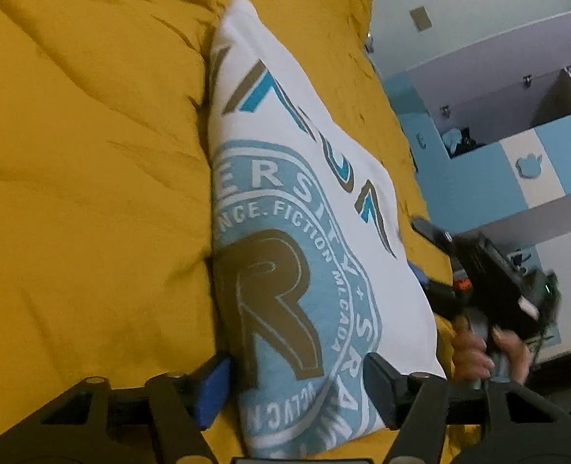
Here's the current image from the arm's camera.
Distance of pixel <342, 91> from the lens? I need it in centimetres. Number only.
53.2

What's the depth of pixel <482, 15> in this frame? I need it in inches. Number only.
66.0

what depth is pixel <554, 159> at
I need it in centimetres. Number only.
137.7

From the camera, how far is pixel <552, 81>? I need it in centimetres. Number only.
159.9

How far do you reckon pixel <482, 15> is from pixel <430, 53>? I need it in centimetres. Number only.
45.0

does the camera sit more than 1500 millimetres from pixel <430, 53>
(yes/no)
Yes.

